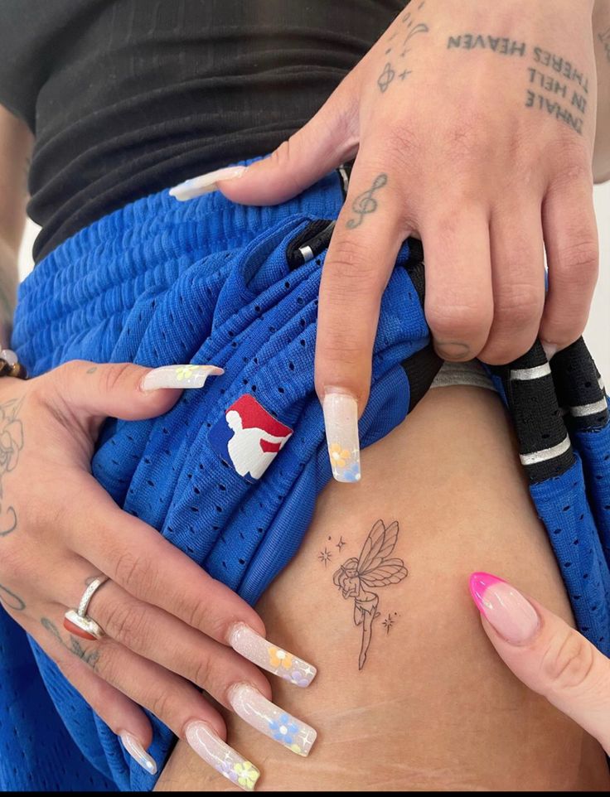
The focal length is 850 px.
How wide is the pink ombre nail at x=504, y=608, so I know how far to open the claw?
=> 12 millimeters
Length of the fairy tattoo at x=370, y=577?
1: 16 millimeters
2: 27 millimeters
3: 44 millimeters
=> 3
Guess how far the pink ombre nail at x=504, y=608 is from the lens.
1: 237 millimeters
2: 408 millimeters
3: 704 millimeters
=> 1
